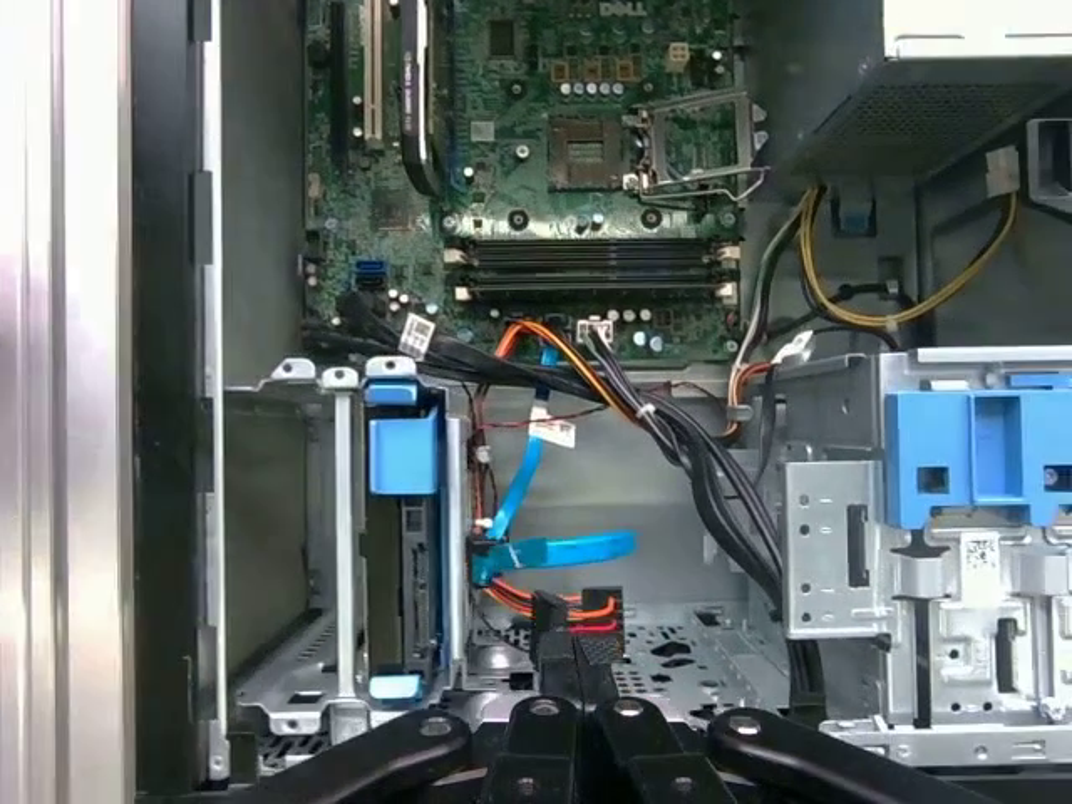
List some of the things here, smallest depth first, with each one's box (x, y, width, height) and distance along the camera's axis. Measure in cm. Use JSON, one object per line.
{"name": "yellow cable", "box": [799, 189, 219, 139], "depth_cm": 34.9}
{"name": "black RAM slot", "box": [454, 240, 263, 60], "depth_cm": 36.4}
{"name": "black RAM slot", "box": [330, 0, 22, 169], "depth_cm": 36.9}
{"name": "green motherboard", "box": [305, 0, 457, 365], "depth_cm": 37.3}

